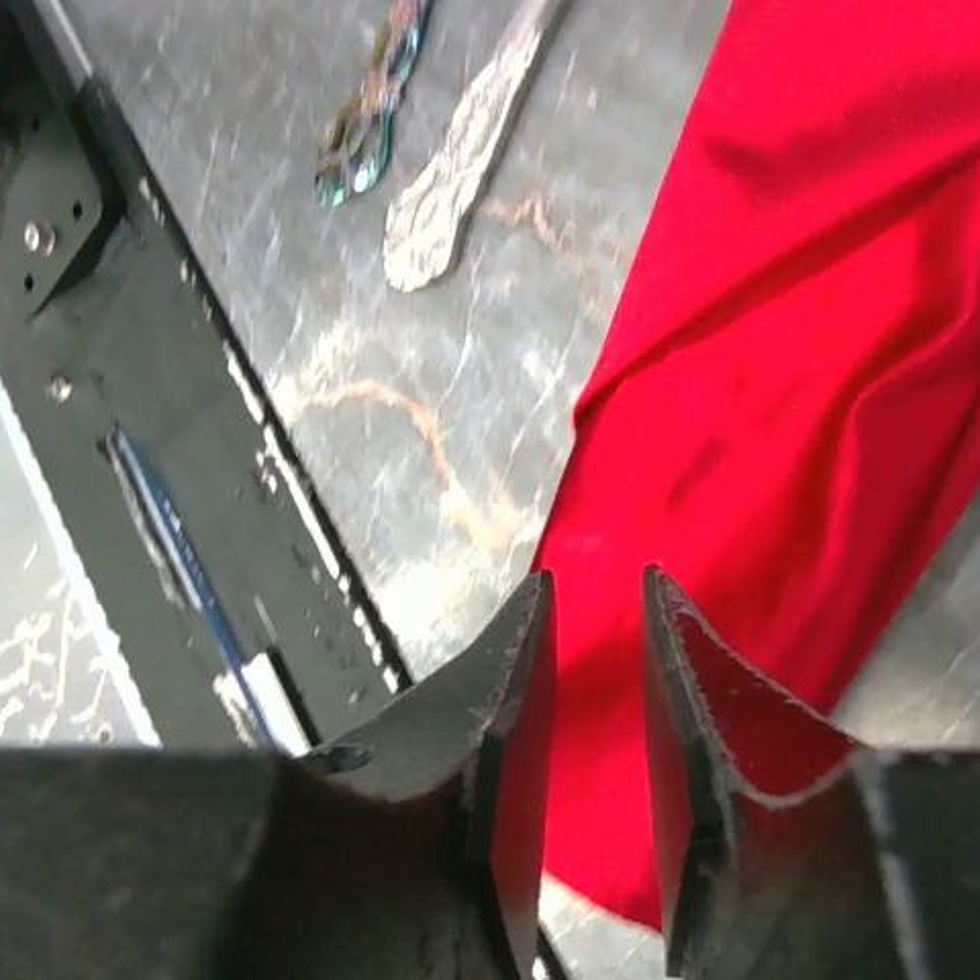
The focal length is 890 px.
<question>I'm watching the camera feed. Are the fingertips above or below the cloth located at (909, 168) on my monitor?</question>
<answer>below</answer>
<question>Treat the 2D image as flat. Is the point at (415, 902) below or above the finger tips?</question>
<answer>below</answer>
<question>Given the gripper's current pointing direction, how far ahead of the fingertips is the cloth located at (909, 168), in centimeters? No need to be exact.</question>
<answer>7</answer>
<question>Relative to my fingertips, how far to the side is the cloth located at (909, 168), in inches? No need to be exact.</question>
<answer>2 right</answer>
